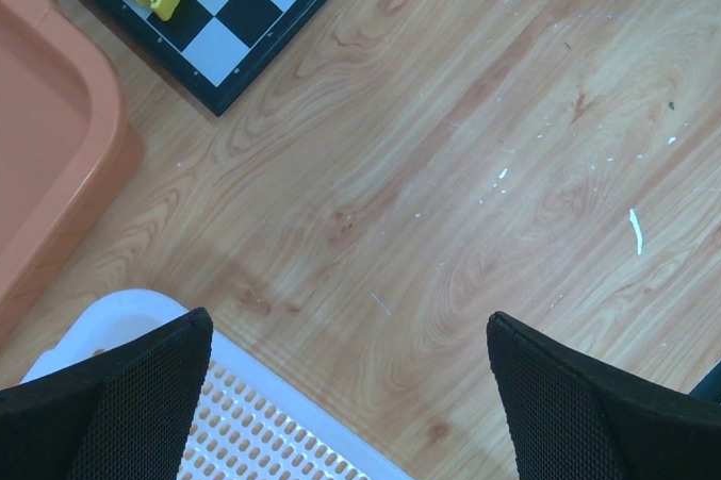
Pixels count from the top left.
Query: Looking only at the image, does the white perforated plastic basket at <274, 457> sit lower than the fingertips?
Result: yes
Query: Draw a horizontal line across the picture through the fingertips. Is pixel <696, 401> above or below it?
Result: below
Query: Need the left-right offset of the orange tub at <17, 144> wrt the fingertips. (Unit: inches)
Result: 10.1 inches to the left
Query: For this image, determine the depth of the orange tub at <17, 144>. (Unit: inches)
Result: 13.7 inches
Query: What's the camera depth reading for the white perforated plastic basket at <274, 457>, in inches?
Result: 13.4 inches
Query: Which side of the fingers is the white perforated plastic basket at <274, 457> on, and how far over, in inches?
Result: 2.2 inches to the left
